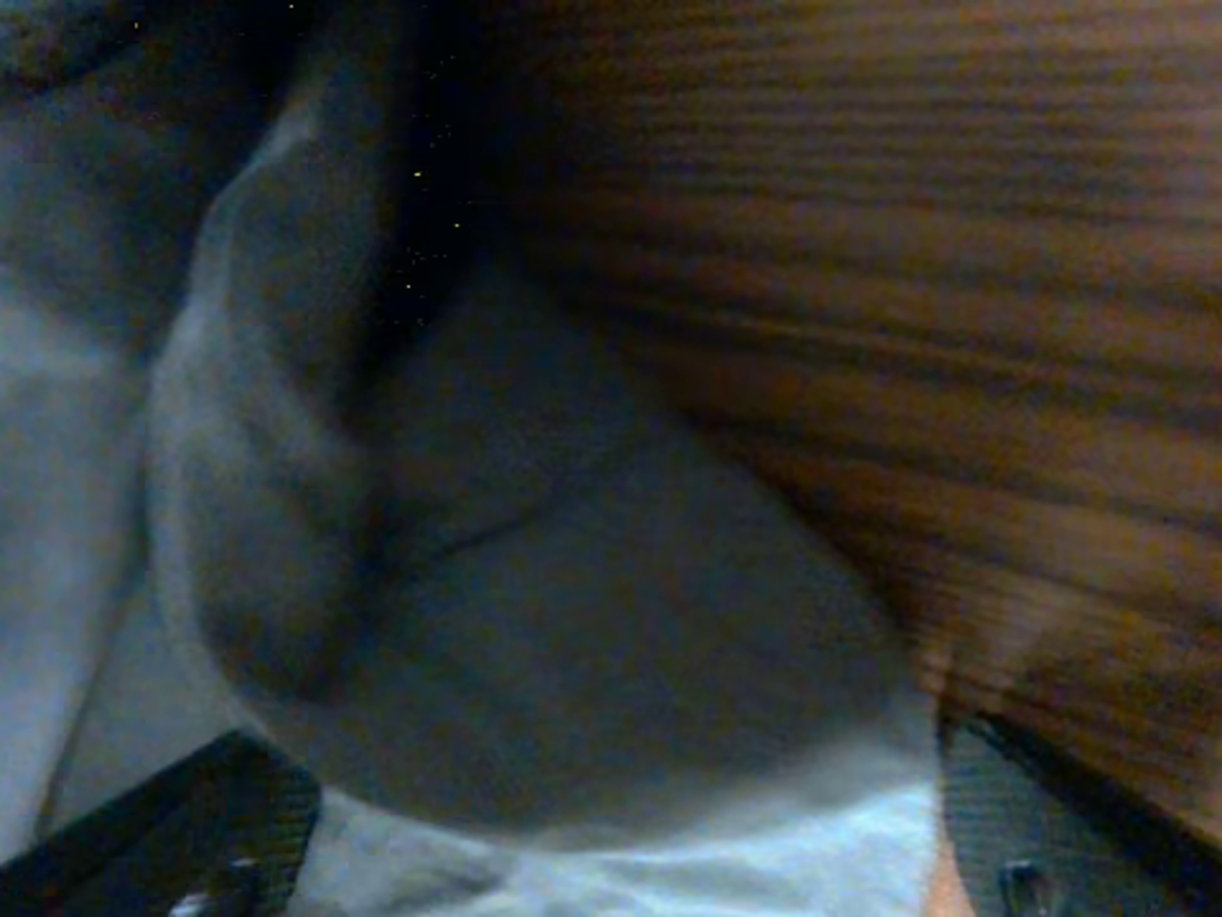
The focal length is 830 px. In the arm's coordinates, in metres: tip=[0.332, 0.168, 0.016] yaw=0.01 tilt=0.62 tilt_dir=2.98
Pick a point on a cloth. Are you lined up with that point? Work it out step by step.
Cloth: pixel (507, 587)
Going straight down, the gripper lands at: (624, 759)
Offset right in the picture ≈ -0.017 m
Offset up in the picture ≈ 0.016 m
Picture right, in the arm's axes = (cos(yaw), sin(yaw)) = (cos(0.01), sin(0.01)) = (1.000, 0.010)
Picture up, in the arm's axes = (-sin(yaw), cos(yaw)) = (-0.010, 1.000)
Move = offset right * picture right + offset up * picture up = -0.017 * (1.000, 0.010) + 0.016 * (-0.010, 1.000) = (-0.017, 0.016) m
New position = tip + move = (0.332, 0.168) + (-0.017, 0.016) = (0.315, 0.184) m
Length of the move = sqrt((-0.017)^2 + 0.016^2) = 0.023 m
Lined up (within 0.02 m)? 0.023 >= 0.02, so no
